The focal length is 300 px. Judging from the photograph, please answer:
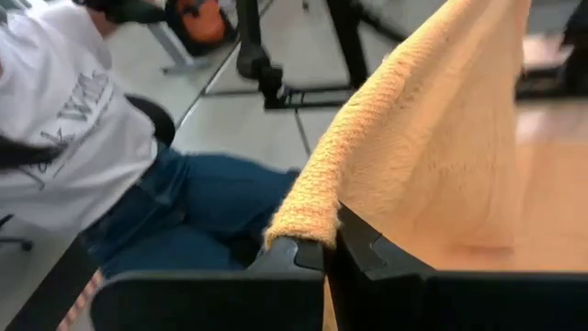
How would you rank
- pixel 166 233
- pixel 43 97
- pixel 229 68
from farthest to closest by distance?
pixel 229 68
pixel 166 233
pixel 43 97

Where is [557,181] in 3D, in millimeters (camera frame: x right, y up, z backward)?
(378, -22, -423)

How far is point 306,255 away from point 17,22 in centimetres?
72.3

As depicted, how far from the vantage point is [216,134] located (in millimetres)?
2238

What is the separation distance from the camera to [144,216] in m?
0.674

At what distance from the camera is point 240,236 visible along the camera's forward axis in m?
0.711

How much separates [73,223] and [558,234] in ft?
2.818

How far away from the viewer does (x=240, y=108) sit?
235.1cm

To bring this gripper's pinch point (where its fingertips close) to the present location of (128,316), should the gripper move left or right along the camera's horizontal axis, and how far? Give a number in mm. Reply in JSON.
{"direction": "left", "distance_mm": 30}

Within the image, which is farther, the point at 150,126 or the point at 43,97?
the point at 150,126

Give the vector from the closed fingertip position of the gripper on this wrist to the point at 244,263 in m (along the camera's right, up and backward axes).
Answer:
(-0.128, -0.210, -0.588)

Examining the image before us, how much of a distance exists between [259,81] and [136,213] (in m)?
0.418

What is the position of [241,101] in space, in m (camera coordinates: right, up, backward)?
(-0.434, 0.525, -2.405)

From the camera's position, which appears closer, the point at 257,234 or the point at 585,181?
the point at 585,181

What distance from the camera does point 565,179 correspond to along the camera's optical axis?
420mm

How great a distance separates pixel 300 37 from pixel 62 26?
7.568ft

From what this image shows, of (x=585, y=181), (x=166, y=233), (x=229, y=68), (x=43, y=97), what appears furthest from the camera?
(x=229, y=68)

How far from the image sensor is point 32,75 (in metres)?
0.524

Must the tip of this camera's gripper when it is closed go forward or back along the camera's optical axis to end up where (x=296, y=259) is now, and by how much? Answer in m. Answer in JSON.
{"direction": "back", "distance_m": 0.047}

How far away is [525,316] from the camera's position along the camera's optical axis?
3.5 cm

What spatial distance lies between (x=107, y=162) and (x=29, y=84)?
7.41 inches

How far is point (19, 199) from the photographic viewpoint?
566mm

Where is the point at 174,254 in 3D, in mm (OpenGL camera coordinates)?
(-268, -195, -656)

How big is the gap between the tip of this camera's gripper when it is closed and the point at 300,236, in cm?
3.7

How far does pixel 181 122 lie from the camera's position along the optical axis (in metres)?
2.551

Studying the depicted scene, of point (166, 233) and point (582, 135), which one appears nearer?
point (582, 135)

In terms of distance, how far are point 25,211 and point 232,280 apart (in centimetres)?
78.4
